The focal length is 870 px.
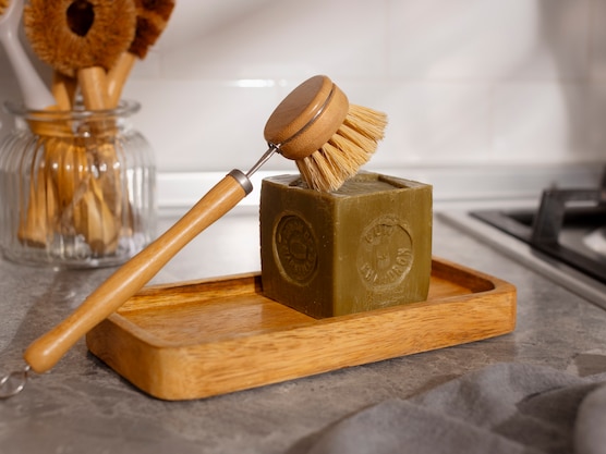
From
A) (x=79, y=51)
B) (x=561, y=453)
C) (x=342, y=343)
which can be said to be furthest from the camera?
(x=79, y=51)

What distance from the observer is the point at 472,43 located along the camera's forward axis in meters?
1.16

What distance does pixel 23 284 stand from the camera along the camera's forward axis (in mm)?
809

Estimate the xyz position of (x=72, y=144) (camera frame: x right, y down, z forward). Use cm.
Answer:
(-22, -8, 85)

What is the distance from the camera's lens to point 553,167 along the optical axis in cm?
123

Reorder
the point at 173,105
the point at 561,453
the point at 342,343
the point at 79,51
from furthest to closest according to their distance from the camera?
the point at 173,105 > the point at 79,51 > the point at 342,343 > the point at 561,453

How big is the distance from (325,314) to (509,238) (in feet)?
1.42

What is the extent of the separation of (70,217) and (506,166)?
25.1 inches

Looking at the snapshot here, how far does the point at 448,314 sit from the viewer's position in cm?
65

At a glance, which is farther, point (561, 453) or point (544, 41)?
point (544, 41)

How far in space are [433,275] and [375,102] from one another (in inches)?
17.2

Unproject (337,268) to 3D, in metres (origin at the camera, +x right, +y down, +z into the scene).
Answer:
(0.02, 0.03, 0.61)

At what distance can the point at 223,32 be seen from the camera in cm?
108

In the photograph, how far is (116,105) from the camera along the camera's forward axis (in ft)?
2.91

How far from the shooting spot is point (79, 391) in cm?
57

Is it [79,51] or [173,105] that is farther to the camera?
[173,105]

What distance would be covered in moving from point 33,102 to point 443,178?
548 mm

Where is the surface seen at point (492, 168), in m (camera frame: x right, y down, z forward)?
(0.26, -0.08, 1.20)

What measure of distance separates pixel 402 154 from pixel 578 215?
0.80 ft

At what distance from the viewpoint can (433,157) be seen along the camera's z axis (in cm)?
119

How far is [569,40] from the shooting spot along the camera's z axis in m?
1.20

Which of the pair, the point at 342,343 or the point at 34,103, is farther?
the point at 34,103

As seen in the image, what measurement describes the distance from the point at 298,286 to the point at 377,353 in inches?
3.1
